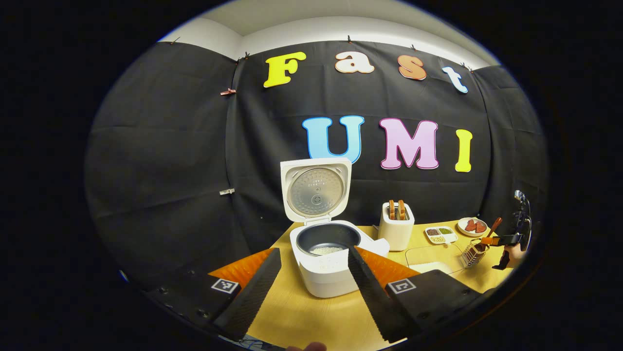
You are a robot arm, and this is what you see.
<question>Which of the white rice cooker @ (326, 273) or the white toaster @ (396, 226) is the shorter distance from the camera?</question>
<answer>white rice cooker</answer>
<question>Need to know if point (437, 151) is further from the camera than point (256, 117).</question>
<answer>no</answer>
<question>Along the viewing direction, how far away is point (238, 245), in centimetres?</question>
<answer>90.0</answer>
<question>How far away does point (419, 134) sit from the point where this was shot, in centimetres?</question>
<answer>67.0</answer>
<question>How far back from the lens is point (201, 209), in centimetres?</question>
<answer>67.8</answer>
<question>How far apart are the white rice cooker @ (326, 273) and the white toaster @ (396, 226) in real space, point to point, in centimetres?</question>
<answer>35.7</answer>
